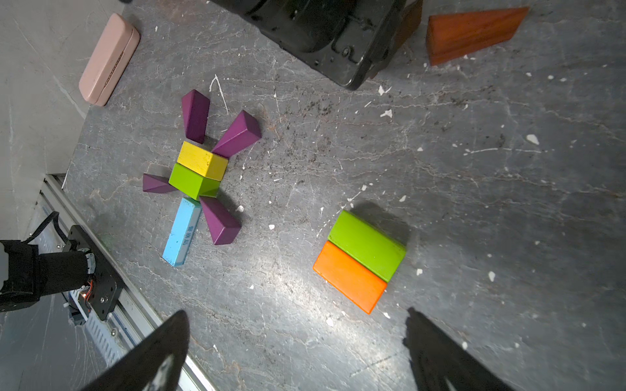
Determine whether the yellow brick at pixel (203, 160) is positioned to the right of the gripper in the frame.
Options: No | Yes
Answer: No
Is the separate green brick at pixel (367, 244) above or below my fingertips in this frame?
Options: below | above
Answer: above
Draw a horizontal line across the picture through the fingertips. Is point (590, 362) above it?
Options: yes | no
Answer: no
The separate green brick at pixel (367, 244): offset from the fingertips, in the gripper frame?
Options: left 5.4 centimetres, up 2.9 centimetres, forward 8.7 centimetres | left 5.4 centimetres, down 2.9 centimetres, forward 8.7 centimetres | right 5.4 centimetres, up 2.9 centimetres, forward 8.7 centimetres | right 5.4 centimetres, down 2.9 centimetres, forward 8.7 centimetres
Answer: right 5.4 centimetres, down 2.9 centimetres, forward 8.7 centimetres
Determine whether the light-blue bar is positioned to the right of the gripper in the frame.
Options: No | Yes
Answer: No
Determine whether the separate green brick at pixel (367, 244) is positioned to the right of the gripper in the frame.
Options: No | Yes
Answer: Yes
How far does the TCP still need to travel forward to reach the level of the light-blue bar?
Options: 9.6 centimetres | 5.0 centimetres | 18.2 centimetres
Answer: 18.2 centimetres
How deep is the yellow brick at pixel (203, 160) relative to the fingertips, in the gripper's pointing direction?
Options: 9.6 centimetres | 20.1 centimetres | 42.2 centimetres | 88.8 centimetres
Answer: 20.1 centimetres
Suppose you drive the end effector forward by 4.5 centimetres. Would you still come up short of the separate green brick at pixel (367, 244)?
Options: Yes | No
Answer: Yes
